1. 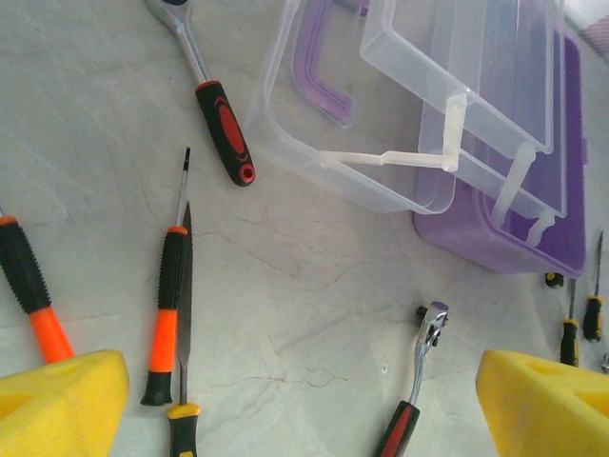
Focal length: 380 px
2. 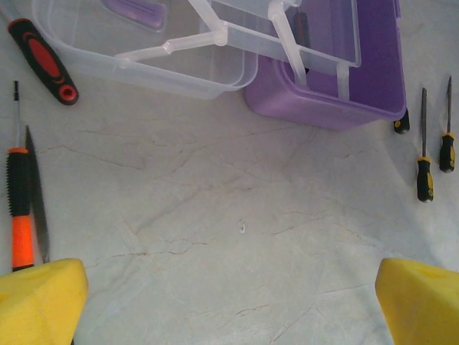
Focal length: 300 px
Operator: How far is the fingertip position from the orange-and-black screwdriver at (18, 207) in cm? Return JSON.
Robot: {"value_cm": 17.5}
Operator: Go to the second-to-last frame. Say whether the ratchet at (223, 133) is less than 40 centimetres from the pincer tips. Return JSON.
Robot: {"value": true}
